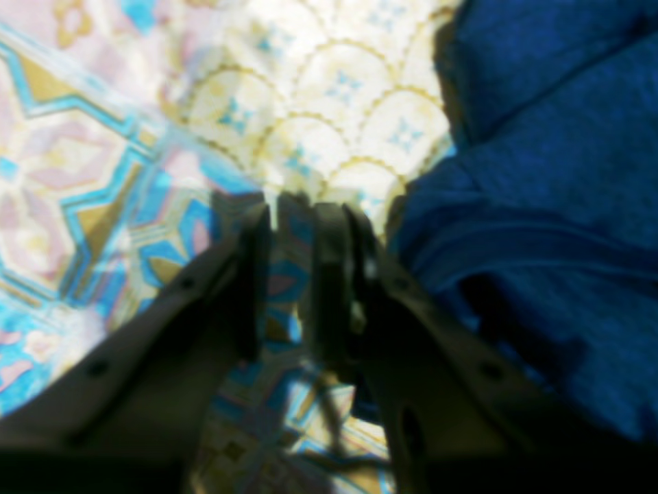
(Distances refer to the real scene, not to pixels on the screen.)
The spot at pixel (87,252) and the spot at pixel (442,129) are 13.8 centimeters apart.
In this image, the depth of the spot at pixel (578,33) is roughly 10.8 centimeters.
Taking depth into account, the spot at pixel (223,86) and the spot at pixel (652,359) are 15.2 centimeters apart.
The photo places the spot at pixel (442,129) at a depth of 13.8 centimeters.
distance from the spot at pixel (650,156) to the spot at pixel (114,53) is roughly 16.4 centimeters
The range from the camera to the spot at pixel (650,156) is 10.3 centimeters.
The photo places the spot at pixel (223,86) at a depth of 12.8 centimeters.
